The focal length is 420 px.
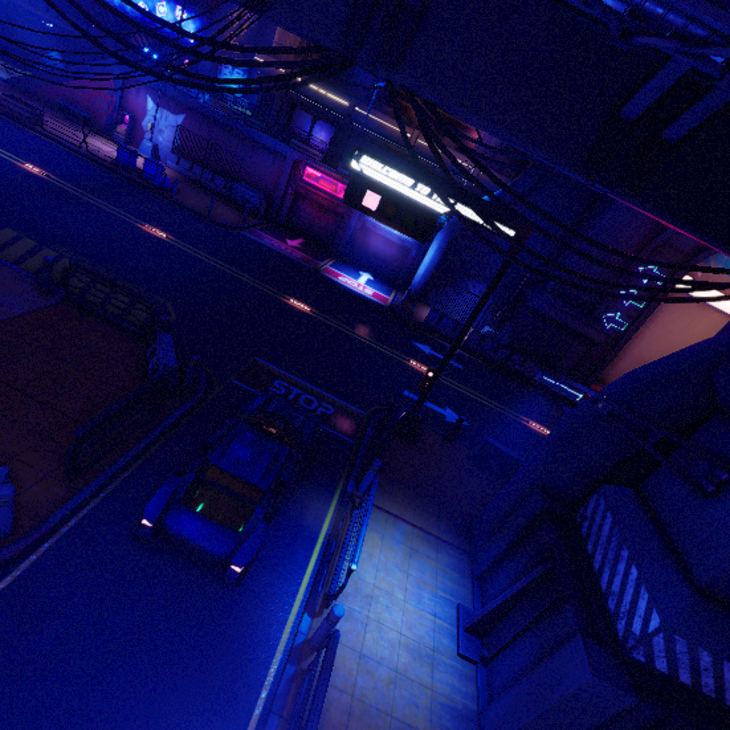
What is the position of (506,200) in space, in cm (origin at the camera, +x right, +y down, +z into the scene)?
(811, -943, 2469)

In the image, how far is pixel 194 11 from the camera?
120 ft

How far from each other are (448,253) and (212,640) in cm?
2422

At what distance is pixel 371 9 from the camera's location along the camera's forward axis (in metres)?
7.69

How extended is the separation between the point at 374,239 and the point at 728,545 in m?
26.6

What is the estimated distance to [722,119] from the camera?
7434 mm

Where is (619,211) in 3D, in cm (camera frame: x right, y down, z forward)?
(1240, -750, 2114)

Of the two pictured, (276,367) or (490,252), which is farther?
(490,252)

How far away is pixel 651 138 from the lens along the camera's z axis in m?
7.71

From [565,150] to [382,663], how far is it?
32.5ft

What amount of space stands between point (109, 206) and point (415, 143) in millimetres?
20878

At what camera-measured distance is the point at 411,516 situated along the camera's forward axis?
35.8ft

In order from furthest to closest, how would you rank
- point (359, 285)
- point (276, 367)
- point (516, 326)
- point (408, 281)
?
1. point (408, 281)
2. point (359, 285)
3. point (516, 326)
4. point (276, 367)

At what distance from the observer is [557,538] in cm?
829

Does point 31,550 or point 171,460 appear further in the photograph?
point 171,460

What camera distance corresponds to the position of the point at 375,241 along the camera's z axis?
2968 centimetres

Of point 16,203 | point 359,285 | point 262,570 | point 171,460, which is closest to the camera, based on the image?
point 262,570

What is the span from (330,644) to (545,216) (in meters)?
8.55

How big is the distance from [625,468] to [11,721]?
10.8 meters

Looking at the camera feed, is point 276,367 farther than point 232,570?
Yes

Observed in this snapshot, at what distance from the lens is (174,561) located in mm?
7540

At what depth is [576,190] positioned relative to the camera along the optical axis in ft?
79.2

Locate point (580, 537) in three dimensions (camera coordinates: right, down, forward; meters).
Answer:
(4.17, 3.33, 8.25)
